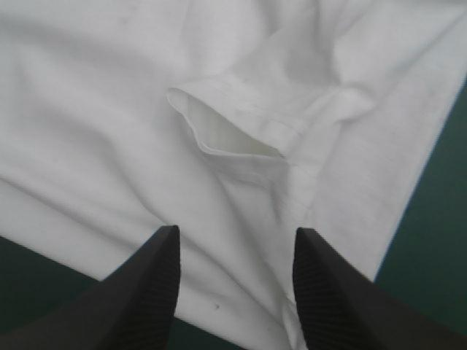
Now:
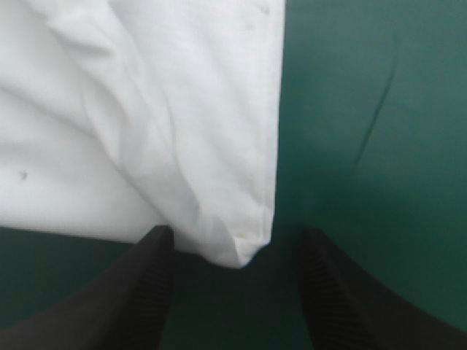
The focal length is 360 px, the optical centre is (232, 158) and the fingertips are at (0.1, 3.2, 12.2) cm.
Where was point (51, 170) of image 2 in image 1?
[232, 308]
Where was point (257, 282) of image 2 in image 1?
out of view
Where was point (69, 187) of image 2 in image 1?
[238, 319]
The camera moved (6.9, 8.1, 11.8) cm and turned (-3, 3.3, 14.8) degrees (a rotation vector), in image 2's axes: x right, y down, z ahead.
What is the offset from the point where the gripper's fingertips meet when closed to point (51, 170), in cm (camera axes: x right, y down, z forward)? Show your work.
Match in image 1: (232, 308)
Lens distortion: small
Without the rotation = (232, 308) rotated by (3, -3.3, -14.8) degrees = (247, 284)
Shift in x = 247 - 51 = 196 px
Pixels from centre = 247 - 232 = 15 px
Depth = (focal length * move right - pixels from centre * move ahead) / shift = (360 * 6.9 - 15 * 11.8) / 196 = (2484 - 177) / 196 = 2307 / 196 = 11.8 cm
Right of the camera = (x - centre x) * depth / focal length = (51 - 232) * 11.8 / 360 = -5.9 cm
Down from the camera = (y - centre y) * depth / focal length = (170 - 158) * 11.8 / 360 = 0.4 cm
From the fingertips = (right, down, depth) - fingertips = (-5.9, 0.4, 11.8) - (0.1, 3.2, 12.2) = (-6.0, -2.8, -0.4) cm
Between the fingers? no
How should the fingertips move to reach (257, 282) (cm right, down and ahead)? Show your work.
Match in image 1: out of view, so can't triangulate
Depth by eye ~ 13.2 cm
Right of the camera = (x - centre x) * depth / focal length = (257 - 232) * 13.2 / 360 = 0.9 cm
Down from the camera = (y - centre y) * depth / focal length = (282 - 158) * 13.2 / 360 = 4.5 cm
From the fingertips = (right, down, depth) - fingertips = (0.9, 4.5, 13.2) - (0.1, 3.2, 12.2) = (0.8, 1.3, 1.0) cm
Between the fingers? maybe
